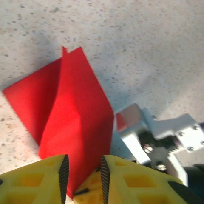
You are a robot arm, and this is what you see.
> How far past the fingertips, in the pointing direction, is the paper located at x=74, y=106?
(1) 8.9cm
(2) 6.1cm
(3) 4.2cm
(1) 8.9cm
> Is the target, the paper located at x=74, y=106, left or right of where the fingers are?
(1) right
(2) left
(2) left
